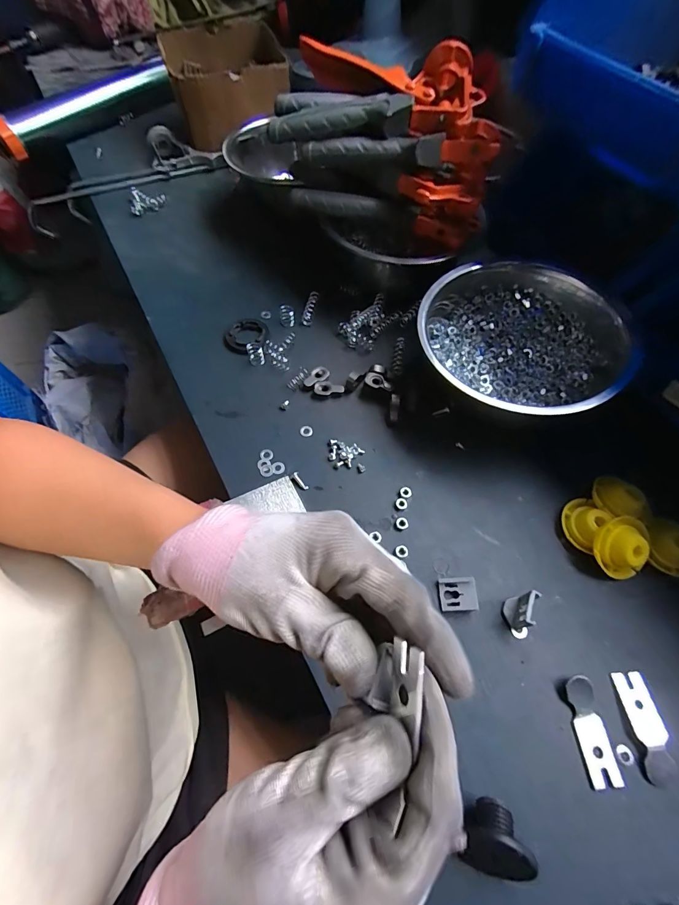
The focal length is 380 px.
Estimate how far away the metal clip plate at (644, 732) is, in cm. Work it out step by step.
Edge pixels: (627, 672), (667, 784)
Physical size: about 8.2 cm
Size in pixels = sqrt((667 - 627)^2 + (784 - 672)^2) = 119 px
Distance from the camera = focal length * physical size / size in pixels = 380 * 8.2 / 119 = 26.2 cm
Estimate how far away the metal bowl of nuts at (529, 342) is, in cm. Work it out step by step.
Edge pixels: (418, 341), (637, 341)
Physical size: about 21.6 cm
Size in pixels = 637 - 418 = 219 px
Distance from the camera = focal length * physical size / size in pixels = 380 * 21.6 / 219 = 37.5 cm
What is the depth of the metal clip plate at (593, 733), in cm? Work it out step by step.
Edge pixels: (572, 676), (609, 788)
Physical size: about 8.1 cm
Size in pixels = sqrt((609 - 572)^2 + (788 - 676)^2) = 118 px
Distance from the camera = focal length * physical size / size in pixels = 380 * 8.1 / 118 = 26.1 cm
